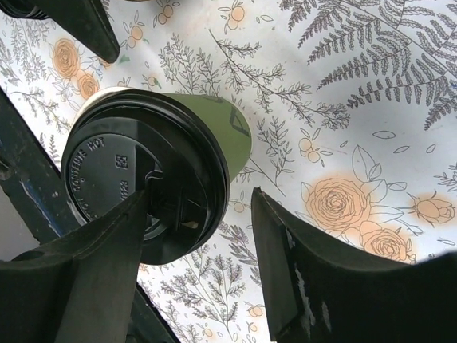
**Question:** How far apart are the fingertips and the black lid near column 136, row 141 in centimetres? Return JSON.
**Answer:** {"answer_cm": 4.0}

